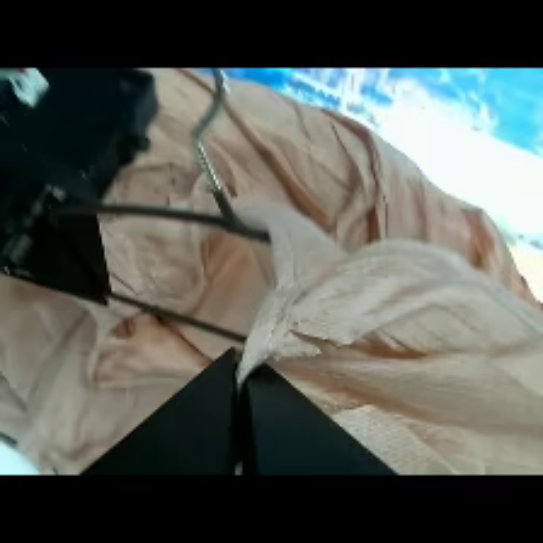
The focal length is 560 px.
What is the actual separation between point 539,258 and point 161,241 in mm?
308

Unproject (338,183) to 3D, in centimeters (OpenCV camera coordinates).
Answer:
(8.7, -10.0, 47.0)

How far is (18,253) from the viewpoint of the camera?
0.261 meters

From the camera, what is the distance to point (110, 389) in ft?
1.442

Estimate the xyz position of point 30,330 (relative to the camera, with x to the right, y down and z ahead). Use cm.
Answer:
(-17.3, 2.5, 46.8)

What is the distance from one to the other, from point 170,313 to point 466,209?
253mm

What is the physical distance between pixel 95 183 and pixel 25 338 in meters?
0.337

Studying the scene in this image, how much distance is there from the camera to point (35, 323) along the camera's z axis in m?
0.467

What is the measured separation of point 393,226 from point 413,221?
0.016 m

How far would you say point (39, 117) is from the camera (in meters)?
0.169

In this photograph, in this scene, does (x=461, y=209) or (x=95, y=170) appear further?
(x=461, y=209)

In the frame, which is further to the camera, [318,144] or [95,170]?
[318,144]

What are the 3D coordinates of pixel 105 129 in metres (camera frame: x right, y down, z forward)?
(-0.040, -0.052, 0.169)

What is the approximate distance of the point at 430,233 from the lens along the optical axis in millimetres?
453

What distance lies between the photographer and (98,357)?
17.34 inches

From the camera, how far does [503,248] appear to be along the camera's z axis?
44.7 cm

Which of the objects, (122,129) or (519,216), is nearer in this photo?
(122,129)

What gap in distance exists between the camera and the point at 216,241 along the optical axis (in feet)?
1.477

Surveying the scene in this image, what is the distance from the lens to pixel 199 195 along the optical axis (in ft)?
1.556

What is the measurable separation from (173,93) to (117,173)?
0.335 metres

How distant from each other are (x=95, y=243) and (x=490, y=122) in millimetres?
352
